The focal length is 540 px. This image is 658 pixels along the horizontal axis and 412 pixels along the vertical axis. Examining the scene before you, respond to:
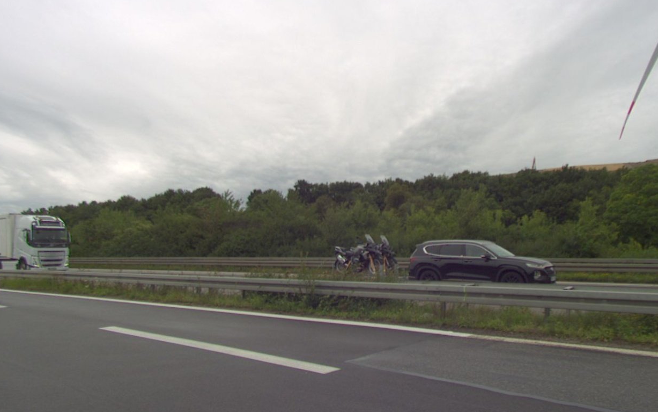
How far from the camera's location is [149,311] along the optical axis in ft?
45.2

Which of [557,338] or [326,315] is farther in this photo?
[326,315]

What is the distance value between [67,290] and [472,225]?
62.2 ft

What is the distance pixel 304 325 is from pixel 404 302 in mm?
2225

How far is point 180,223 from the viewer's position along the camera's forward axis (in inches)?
1887

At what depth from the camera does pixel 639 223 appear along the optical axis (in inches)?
2134

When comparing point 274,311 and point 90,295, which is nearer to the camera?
point 274,311

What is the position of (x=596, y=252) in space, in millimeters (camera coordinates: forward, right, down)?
(24553, 12432, 2097)

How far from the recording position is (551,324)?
8694mm

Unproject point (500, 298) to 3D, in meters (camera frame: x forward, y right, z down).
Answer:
(9.10, 2.95, 1.56)

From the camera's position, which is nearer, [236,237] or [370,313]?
[370,313]

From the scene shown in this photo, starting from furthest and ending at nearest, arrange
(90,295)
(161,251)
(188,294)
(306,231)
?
(161,251)
(306,231)
(90,295)
(188,294)

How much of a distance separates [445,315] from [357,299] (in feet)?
6.78

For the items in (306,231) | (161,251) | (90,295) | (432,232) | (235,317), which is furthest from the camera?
(161,251)

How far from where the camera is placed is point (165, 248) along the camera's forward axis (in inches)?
1763

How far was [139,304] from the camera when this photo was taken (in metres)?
15.3

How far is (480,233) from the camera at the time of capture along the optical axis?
28.0m

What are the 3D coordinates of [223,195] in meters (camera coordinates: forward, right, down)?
(47.32, -9.23, -0.89)

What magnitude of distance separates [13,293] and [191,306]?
1165cm

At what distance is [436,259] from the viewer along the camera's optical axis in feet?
57.3

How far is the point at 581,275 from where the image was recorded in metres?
21.5

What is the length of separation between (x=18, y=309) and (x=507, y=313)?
492 inches

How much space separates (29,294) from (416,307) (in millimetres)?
16480
